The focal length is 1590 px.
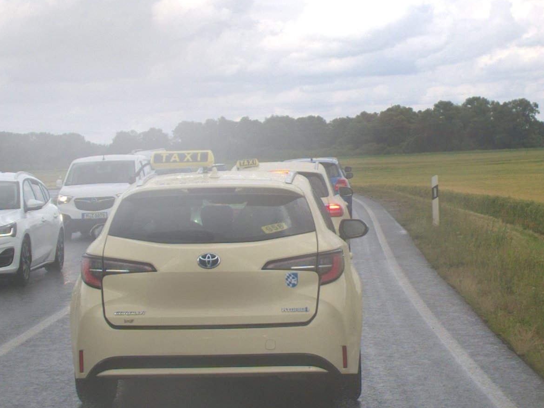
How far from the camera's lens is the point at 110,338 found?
8.83 m

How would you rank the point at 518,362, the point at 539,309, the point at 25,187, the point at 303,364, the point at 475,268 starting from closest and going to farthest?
the point at 303,364
the point at 518,362
the point at 539,309
the point at 475,268
the point at 25,187

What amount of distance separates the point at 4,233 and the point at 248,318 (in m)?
11.5

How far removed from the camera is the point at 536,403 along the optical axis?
10.0 meters

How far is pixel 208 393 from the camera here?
33.7 feet

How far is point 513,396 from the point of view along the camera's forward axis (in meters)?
10.2

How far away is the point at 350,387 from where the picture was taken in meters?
9.02

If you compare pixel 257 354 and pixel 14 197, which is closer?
pixel 257 354

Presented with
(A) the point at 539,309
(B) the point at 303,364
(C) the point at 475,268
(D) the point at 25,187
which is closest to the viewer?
(B) the point at 303,364

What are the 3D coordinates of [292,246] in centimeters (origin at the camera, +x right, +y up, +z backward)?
(11, -24, -882)

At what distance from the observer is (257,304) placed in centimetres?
879

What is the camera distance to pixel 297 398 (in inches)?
386

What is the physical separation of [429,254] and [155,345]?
1553 cm

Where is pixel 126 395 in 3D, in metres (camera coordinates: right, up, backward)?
(-0.84, -1.10, -9.17)

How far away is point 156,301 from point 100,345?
15.7 inches

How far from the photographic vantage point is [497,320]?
14.7 metres

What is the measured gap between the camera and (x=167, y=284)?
8.79 m

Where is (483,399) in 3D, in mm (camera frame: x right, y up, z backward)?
(1336, -1227, -10048)

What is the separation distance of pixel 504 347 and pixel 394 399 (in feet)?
12.9

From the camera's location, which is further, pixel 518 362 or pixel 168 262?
pixel 518 362

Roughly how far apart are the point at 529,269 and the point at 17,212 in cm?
658

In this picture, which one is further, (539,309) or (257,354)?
(539,309)

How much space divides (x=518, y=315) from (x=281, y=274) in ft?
21.6
